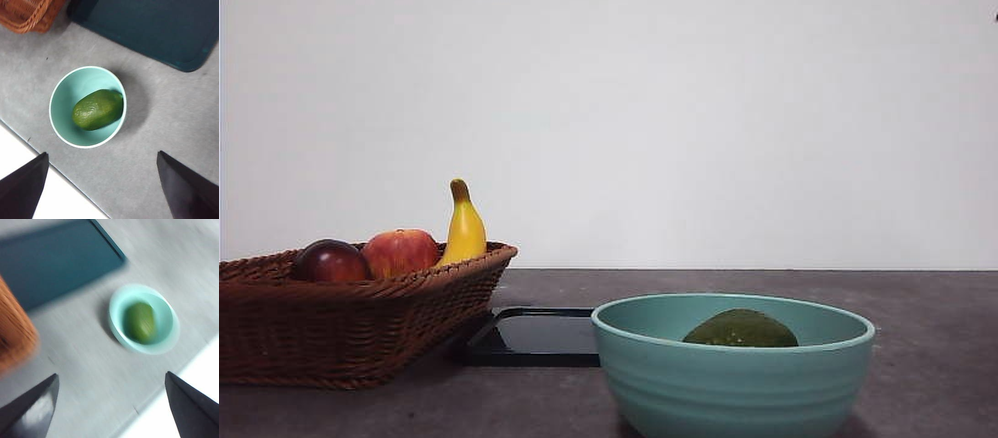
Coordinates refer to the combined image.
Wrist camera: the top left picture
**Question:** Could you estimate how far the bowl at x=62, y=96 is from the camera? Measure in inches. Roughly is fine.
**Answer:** 13

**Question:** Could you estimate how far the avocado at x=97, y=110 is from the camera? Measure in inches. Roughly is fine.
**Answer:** 11

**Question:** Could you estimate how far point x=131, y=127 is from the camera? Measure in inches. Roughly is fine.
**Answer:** 13

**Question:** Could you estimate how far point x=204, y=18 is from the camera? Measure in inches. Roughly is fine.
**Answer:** 12

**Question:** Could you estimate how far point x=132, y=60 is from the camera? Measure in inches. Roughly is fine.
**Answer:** 13

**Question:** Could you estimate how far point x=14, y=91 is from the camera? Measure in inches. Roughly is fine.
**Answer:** 16

